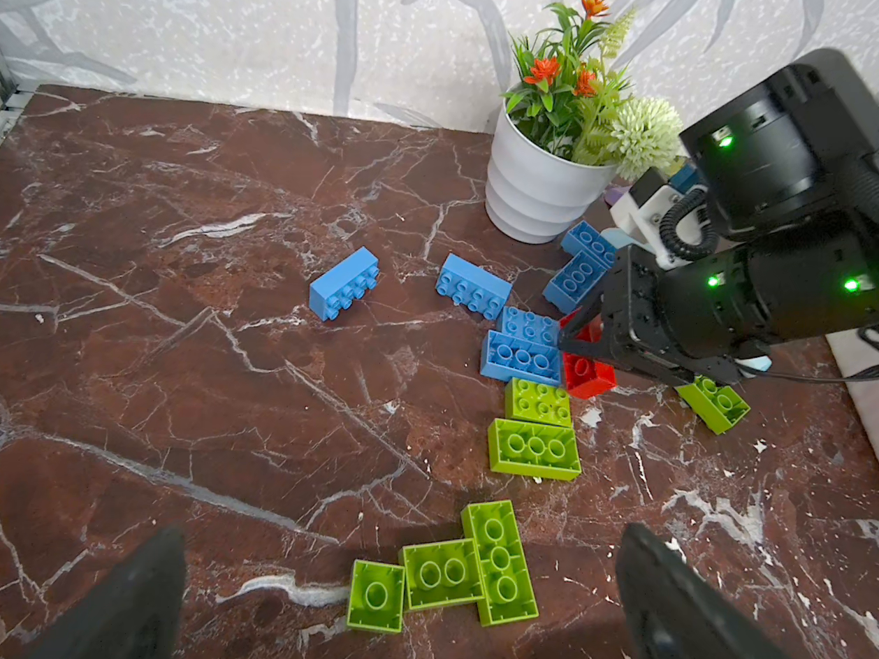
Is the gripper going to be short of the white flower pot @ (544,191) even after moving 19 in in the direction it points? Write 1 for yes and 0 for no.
0

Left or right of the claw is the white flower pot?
Hmm, right.

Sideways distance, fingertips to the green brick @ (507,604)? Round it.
Maybe 3 in right.

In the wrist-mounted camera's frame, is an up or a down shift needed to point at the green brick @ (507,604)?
Down, in its own frame.

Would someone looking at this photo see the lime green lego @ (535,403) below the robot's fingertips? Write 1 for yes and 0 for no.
0.

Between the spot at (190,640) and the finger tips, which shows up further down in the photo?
The spot at (190,640) is further down in the photo.

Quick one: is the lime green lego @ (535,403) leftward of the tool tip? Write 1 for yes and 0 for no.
0

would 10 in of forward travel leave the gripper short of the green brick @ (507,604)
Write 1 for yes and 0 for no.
0

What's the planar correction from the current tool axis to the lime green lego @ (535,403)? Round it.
Move the gripper 4 in right and 6 in down.

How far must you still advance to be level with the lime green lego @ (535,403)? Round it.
About 9 in along the axis.

